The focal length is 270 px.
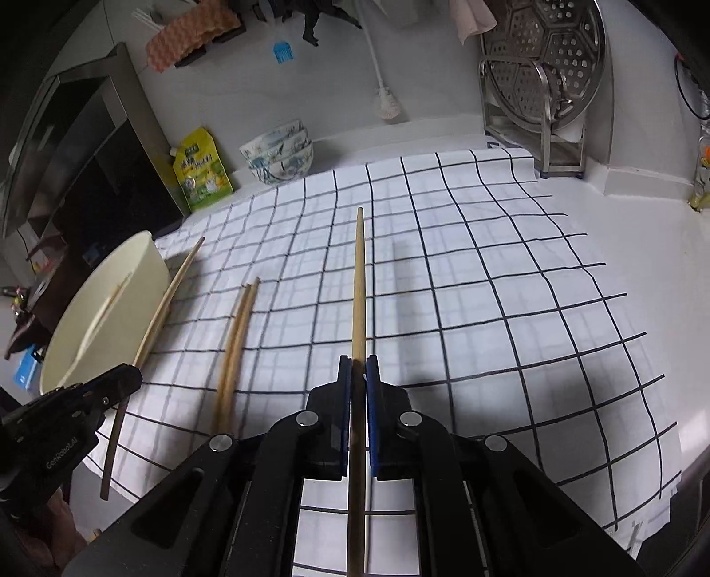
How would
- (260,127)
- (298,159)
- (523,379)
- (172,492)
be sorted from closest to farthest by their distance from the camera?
(172,492) < (523,379) < (298,159) < (260,127)

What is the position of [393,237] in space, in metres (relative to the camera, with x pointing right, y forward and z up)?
(0.036, 0.260, 0.064)

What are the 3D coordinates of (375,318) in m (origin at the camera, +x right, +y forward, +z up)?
(0.014, 0.202, -0.011)

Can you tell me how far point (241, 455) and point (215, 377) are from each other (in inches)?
6.28

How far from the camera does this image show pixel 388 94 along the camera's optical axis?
15.08 inches

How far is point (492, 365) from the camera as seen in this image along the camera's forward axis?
15.2 cm

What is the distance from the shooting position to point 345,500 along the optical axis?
12.2cm

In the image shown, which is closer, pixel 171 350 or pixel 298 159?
pixel 171 350

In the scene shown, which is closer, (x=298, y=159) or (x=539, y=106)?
(x=539, y=106)

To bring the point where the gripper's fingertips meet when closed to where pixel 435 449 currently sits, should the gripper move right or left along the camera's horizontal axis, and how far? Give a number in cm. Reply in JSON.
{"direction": "right", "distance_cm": 2.0}

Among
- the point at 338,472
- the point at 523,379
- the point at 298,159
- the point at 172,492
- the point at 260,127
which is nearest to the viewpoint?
the point at 172,492

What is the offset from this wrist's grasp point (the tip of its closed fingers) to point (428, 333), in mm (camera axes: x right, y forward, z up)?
(48, 52, 16)

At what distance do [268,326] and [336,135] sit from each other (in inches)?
16.29

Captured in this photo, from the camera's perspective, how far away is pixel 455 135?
429 millimetres

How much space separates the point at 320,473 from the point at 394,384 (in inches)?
4.12

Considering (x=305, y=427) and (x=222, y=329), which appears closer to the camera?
(x=305, y=427)

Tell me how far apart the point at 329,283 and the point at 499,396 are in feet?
0.540

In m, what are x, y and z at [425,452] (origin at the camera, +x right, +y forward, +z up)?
(0.019, 0.064, -0.040)

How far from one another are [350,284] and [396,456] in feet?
0.579

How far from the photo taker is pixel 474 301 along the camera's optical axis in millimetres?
187

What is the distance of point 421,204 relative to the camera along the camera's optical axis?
0.940 ft

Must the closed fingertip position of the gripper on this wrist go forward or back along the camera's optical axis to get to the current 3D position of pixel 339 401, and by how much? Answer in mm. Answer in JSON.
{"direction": "back", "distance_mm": 40}

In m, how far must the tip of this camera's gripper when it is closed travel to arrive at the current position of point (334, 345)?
0.069

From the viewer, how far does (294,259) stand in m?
0.278

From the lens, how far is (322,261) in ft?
0.862

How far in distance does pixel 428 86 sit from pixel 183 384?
576 mm

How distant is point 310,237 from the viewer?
296mm
